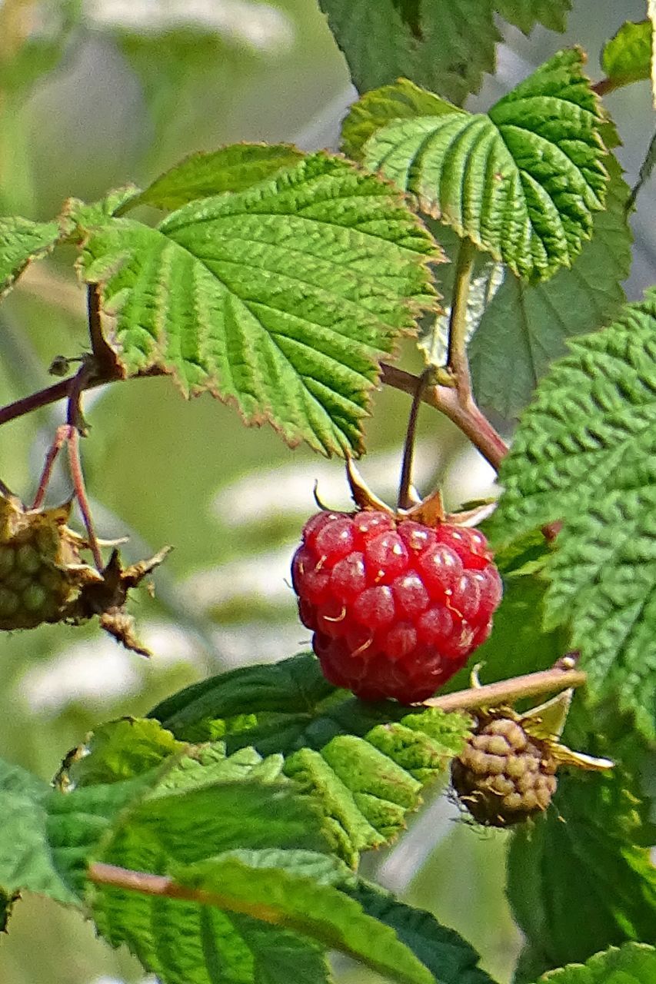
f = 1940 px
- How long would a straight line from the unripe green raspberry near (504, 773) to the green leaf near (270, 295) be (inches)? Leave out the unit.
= 2.0
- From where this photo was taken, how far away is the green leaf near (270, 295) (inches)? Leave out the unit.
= 6.9
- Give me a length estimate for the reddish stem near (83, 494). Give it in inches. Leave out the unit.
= 0.5
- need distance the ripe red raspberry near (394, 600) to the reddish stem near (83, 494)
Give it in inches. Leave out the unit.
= 1.2
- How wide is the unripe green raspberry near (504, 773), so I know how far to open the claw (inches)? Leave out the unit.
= 0.4
